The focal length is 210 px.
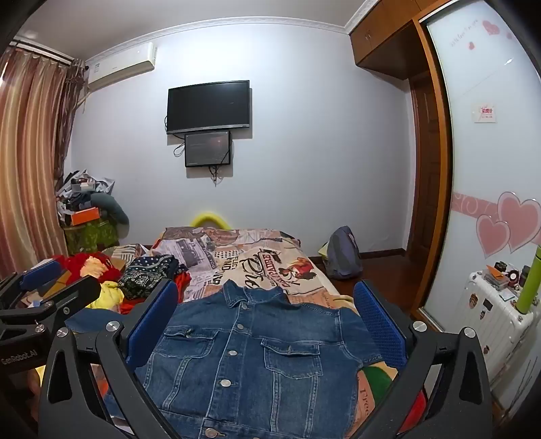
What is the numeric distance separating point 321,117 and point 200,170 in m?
1.150

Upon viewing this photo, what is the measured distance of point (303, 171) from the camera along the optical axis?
1.739 m

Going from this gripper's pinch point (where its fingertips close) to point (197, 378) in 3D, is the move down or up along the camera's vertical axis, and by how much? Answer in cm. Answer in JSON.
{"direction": "down", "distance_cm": 20.8}

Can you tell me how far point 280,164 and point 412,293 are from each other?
155.7cm

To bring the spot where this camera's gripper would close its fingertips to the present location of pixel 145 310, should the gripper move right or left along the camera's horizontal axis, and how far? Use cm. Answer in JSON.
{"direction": "left", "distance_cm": 5.6}

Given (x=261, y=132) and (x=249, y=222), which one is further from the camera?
(x=249, y=222)

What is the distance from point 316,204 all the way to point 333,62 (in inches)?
56.23

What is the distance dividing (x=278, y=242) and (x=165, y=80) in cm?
172.2

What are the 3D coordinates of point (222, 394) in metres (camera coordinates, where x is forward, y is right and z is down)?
(0.222, -0.061, 0.248)

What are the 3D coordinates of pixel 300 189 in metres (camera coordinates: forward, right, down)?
(1.780, 0.313, -0.291)

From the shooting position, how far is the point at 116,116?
1.429 m

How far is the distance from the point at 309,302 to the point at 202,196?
1.400 meters

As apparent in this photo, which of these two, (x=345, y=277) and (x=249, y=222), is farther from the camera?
(x=249, y=222)

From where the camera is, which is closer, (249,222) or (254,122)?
(254,122)

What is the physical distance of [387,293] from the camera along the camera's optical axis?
1.367 meters

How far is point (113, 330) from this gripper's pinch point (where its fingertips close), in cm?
9.4

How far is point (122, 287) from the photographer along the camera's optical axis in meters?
0.534

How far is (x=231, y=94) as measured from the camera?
4.768 ft

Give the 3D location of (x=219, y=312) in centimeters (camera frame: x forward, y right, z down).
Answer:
(52.2, -12.1, 24.2)

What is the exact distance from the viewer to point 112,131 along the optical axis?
1465mm

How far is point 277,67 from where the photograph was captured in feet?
4.800

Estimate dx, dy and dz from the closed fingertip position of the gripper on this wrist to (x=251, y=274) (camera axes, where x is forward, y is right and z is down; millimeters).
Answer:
(621, -48, 149)

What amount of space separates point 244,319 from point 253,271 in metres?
0.347

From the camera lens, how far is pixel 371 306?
93 mm

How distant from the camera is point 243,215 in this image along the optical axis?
1.806 meters
